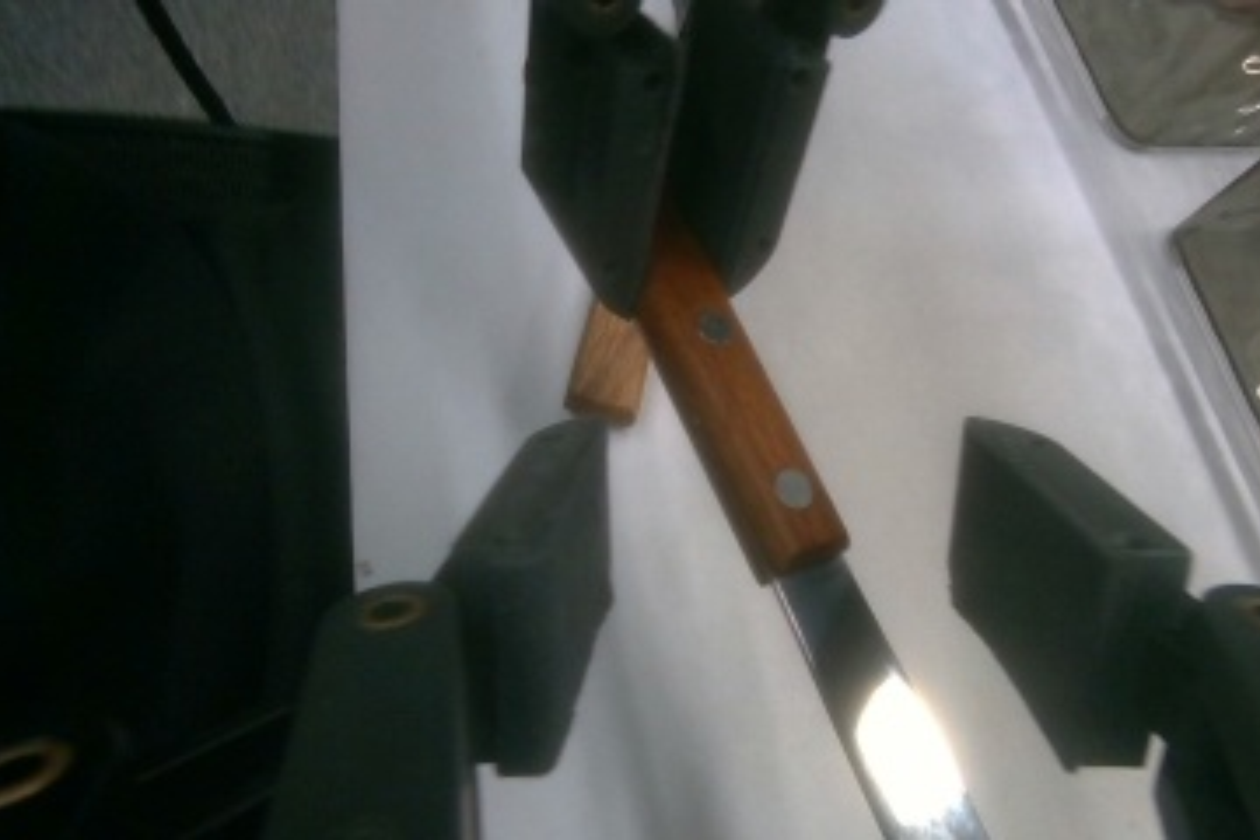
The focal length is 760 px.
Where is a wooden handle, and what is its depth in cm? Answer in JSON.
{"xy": [757, 463], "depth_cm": 10.4}
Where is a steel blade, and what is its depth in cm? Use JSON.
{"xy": [890, 736], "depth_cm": 9.2}
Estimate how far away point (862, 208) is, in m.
0.217
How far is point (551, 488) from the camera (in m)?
0.080
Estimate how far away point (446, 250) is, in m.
0.179
